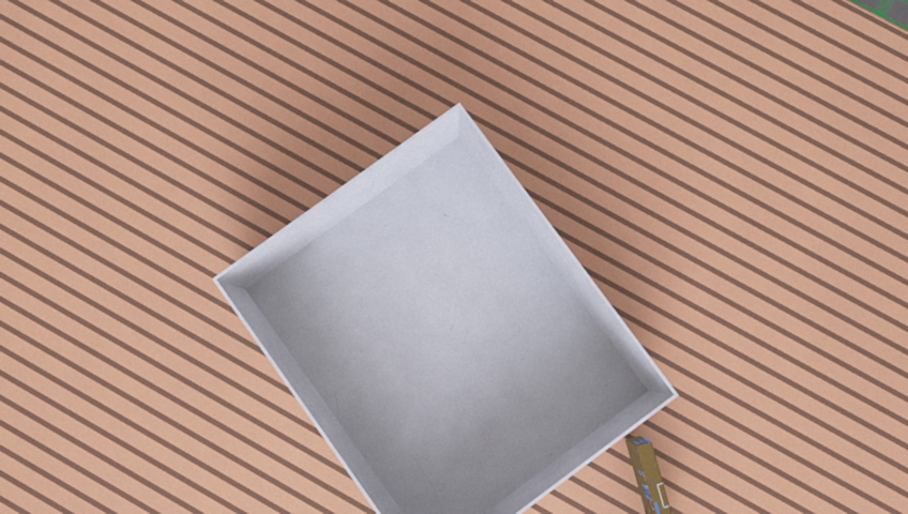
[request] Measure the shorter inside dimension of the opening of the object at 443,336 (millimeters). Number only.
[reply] 180
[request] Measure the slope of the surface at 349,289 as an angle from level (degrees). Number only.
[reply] 0
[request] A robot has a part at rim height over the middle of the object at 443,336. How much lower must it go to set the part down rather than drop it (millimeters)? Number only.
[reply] 75
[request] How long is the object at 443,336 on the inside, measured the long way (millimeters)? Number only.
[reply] 216
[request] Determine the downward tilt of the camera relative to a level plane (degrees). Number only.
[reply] 84
